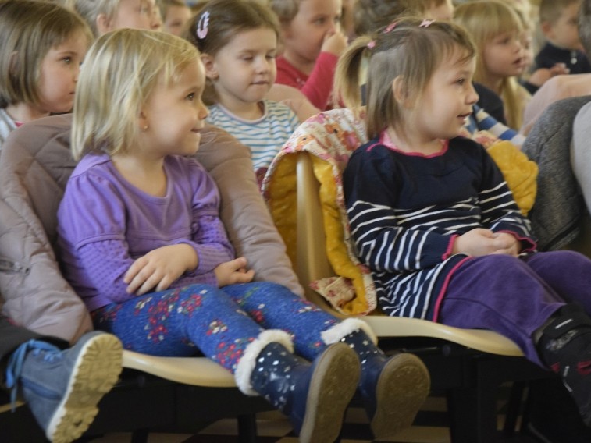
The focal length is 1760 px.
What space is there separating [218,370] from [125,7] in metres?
2.24

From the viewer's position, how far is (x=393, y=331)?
11.8ft

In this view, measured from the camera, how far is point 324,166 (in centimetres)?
389

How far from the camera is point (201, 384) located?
297 centimetres

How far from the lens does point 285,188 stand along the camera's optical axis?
4060mm

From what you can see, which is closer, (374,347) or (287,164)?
(374,347)

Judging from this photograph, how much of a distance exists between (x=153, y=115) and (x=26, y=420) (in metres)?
0.84

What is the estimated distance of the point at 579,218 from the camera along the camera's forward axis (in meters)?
4.28

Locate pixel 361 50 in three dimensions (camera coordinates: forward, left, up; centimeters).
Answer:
(426, -16, 42)

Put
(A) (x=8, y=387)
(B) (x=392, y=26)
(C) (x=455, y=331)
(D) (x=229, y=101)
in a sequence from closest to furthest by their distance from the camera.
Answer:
(A) (x=8, y=387), (C) (x=455, y=331), (B) (x=392, y=26), (D) (x=229, y=101)

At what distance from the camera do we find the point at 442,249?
12.2ft

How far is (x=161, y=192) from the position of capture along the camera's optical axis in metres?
3.61

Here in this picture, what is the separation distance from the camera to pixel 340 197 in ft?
12.7

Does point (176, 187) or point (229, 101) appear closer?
point (176, 187)

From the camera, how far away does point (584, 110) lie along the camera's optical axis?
4.36m

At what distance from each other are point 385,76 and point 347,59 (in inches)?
7.6

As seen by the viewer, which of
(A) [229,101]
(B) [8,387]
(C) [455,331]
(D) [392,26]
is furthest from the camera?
(A) [229,101]

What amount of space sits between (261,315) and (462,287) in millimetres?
481

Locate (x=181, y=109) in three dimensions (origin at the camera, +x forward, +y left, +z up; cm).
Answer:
(354, 23, 23)

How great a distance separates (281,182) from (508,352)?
33.1 inches

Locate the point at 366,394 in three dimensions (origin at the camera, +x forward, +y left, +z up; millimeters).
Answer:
(3040, -123, -299)

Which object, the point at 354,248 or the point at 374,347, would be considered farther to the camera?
the point at 354,248

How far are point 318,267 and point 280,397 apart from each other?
3.46 ft
